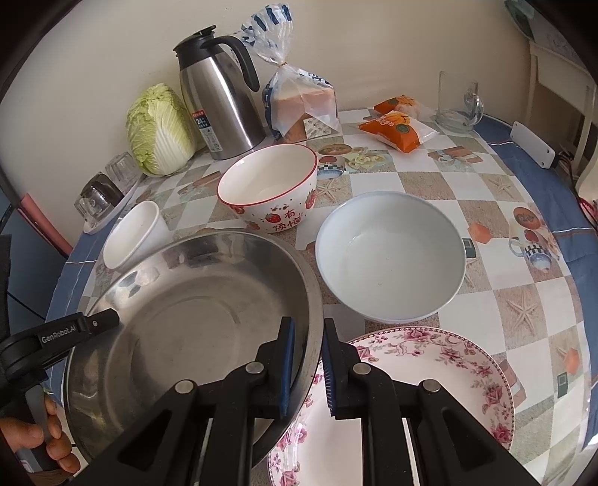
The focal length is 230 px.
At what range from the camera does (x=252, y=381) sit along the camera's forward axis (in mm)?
72

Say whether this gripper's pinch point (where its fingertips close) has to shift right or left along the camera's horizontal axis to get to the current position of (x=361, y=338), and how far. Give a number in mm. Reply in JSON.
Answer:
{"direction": "right", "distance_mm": 39}

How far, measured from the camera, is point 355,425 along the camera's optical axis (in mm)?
134

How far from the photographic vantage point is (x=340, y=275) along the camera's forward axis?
0.582 feet

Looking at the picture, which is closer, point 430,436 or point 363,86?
point 430,436

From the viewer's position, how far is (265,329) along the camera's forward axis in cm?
15.4

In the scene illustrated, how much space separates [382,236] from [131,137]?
49.6cm

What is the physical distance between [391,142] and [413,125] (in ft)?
0.16

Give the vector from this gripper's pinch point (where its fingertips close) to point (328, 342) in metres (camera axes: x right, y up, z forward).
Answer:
(0.010, 0.001, -0.031)

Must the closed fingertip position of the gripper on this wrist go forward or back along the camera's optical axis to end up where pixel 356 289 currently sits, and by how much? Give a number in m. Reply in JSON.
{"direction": "forward", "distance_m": 0.054}

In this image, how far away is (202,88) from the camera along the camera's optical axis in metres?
0.29

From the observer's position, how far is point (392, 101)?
0.34 meters

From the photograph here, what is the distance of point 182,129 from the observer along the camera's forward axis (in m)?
0.37

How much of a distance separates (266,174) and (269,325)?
20.4 centimetres

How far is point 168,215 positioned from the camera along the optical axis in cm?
34.2

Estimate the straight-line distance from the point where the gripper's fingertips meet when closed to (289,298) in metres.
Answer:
0.03

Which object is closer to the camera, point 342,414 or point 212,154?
point 342,414

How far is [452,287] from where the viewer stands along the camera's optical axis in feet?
0.43

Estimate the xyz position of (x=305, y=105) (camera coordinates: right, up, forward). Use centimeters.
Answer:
(0.4, 24.9, 30.1)

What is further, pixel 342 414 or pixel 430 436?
pixel 342 414

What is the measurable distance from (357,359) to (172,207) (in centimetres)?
39.1

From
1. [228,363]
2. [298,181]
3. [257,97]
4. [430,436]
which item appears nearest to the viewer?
[430,436]

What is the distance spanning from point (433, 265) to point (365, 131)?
270mm

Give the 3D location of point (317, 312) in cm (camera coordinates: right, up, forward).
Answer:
(0.7, -2.6, 11.8)

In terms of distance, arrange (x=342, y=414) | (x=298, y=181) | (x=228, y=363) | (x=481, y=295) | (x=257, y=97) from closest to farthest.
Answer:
(x=342, y=414) < (x=228, y=363) < (x=481, y=295) < (x=298, y=181) < (x=257, y=97)

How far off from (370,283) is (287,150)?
0.18 metres

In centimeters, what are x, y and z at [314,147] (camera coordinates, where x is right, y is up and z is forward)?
(1.8, 19.3, 34.8)
